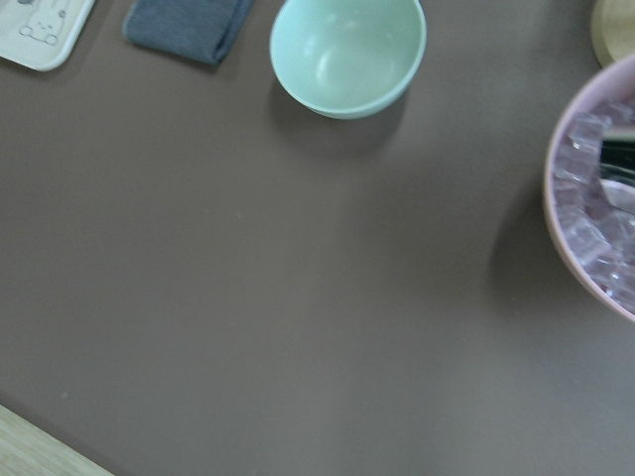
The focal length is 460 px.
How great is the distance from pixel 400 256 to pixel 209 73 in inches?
10.78

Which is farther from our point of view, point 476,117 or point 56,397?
point 56,397

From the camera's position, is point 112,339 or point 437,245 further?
point 112,339

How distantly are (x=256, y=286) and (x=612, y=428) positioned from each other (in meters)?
0.314

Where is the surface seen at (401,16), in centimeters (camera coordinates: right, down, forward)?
(7.4, -19.8, 41.2)

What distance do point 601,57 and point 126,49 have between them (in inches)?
18.63

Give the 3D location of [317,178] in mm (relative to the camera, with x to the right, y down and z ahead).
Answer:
(-1, -55, 436)

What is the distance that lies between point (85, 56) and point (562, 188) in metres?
0.505

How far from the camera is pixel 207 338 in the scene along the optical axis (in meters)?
0.435

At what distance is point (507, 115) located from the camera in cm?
40.8

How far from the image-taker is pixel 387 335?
0.400 meters

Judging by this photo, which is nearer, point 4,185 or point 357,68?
point 357,68

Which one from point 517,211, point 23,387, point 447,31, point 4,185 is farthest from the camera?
point 4,185

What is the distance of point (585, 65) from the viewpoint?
400 mm

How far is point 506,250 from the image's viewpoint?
15.37 inches

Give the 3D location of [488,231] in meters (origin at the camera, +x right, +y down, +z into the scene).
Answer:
(0.147, -0.004, 0.396)

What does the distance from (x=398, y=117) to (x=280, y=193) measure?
5.21 inches

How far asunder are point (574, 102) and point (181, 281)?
0.367 meters

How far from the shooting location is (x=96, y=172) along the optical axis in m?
0.489

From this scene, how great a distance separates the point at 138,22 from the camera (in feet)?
1.634

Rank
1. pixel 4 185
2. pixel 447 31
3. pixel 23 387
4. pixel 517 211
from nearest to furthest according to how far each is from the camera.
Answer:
pixel 517 211
pixel 447 31
pixel 23 387
pixel 4 185

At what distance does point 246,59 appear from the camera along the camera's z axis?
1.551ft

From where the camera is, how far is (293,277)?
1.400 feet
